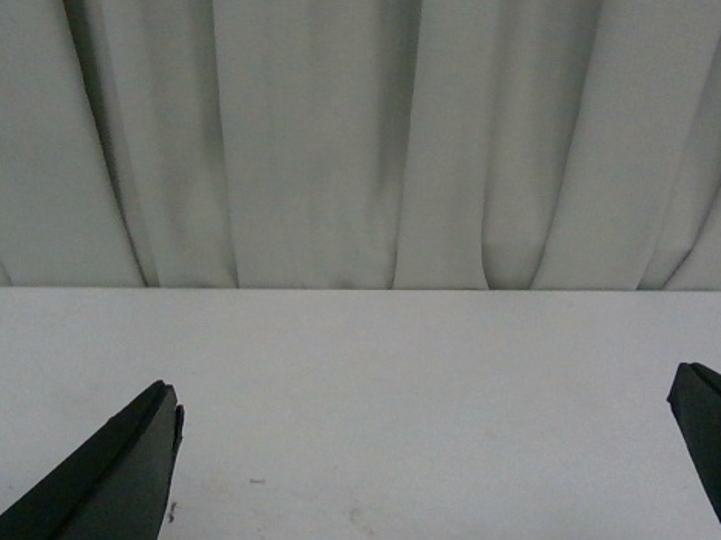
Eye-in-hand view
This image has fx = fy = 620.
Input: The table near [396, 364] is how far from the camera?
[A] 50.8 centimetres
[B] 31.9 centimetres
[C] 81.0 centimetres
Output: A
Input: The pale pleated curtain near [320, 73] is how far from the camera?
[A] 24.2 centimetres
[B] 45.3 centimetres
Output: B
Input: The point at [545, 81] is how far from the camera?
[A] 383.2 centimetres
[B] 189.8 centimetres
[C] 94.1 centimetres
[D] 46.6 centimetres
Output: D
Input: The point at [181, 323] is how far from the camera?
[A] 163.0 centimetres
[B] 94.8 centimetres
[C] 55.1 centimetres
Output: C
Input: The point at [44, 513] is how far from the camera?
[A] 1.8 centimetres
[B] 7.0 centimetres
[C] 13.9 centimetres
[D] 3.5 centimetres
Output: B
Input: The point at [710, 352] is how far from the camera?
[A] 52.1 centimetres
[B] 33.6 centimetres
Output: A
